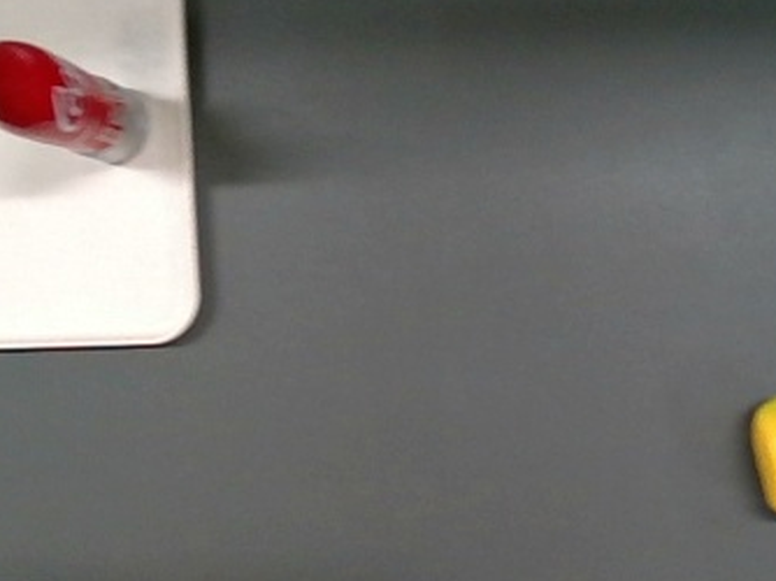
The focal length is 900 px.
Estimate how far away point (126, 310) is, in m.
0.619
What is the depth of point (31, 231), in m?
0.619
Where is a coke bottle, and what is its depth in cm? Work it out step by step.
Pixel: (24, 89)
Edges: (4, 128), (42, 48)
Size in the image = √((42 - 4)² + (128 - 48)²) = 89 px
True size ≈ 4.9 cm
Depth = focal length · true size / size in the image = 900 · 4.9 / 89 = 49.6 cm
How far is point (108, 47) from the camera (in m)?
0.606
